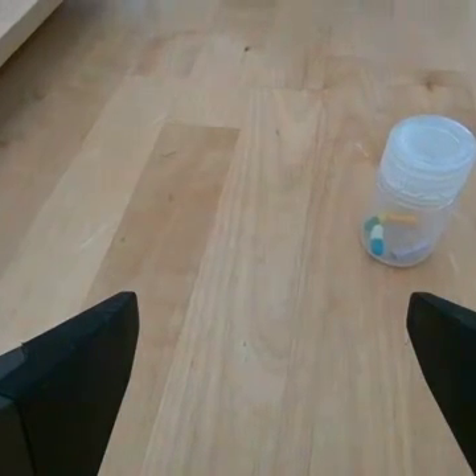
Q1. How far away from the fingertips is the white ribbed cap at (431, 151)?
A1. 9.3 cm

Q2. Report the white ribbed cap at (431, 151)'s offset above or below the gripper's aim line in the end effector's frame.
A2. up by 3.4 cm

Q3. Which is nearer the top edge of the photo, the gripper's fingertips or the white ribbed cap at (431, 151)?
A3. the white ribbed cap at (431, 151)

